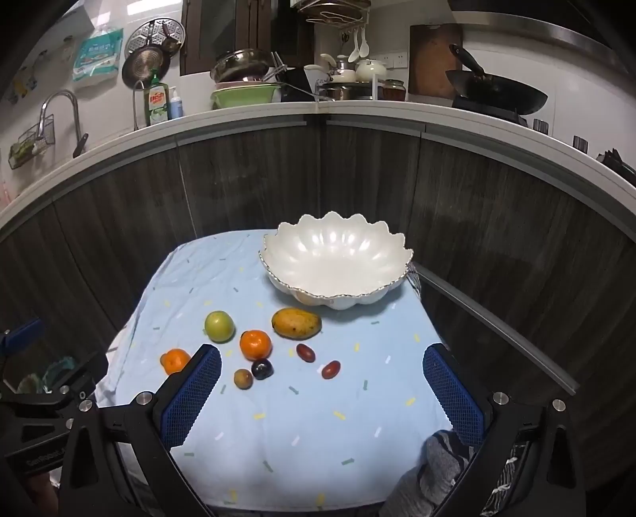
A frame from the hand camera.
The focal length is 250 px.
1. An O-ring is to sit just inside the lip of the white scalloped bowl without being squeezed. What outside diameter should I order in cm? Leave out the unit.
27
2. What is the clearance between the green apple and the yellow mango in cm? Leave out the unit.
6
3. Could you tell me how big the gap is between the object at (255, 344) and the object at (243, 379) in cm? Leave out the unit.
3
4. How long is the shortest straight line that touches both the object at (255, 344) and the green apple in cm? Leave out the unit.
3
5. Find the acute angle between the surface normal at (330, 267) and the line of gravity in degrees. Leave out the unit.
0
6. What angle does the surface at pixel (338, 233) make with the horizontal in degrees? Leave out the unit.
48
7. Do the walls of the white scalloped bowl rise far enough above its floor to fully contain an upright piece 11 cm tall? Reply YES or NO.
NO
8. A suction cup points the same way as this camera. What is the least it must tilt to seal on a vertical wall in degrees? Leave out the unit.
34
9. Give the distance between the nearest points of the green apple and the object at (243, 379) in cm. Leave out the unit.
7
